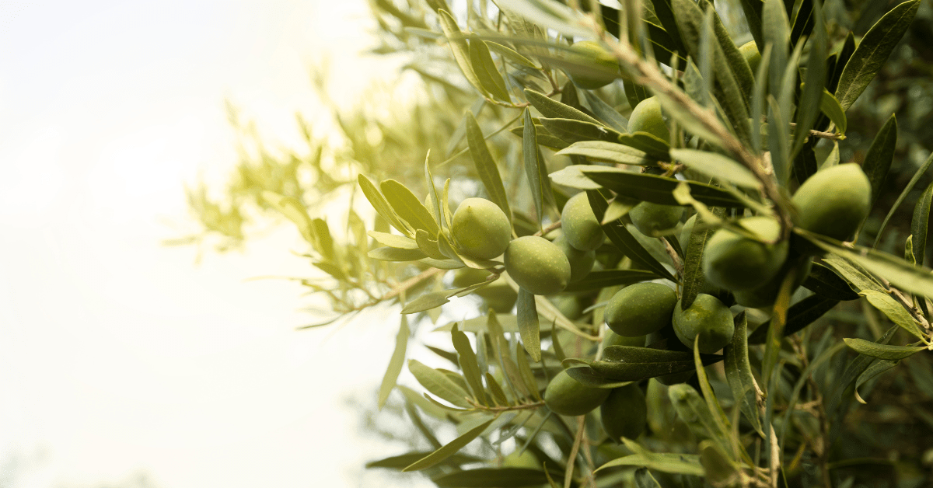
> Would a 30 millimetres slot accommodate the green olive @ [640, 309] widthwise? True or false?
True.
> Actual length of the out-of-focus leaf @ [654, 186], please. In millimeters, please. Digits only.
46
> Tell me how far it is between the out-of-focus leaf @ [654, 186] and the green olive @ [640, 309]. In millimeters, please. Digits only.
58
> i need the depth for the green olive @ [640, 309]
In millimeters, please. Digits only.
210
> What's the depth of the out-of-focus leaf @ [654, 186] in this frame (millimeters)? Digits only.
167
